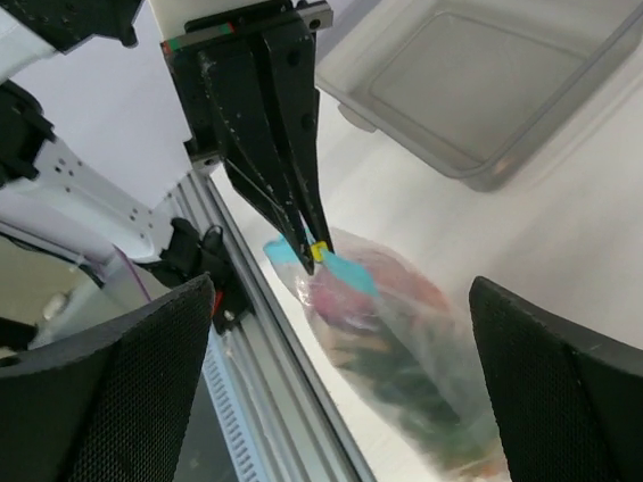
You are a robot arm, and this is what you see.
Operator: Is it more than 90 centimetres from the camera to the spot at <532, 258>? (yes/no)
Robot: no
Operator: Need depth of the spot at <511, 274> from the camera.
Robot: around 46.9 centimetres
Operator: So how far away from us is the spot at <0, 318> in this picture?
Robot: around 96.8 centimetres
Operator: Can you estimate how far the spot at <511, 274> is from the spot at <0, 318>?
Robot: around 102.5 centimetres
Operator: Find the depth of the spot at <51, 222>.
Robot: around 86.9 centimetres
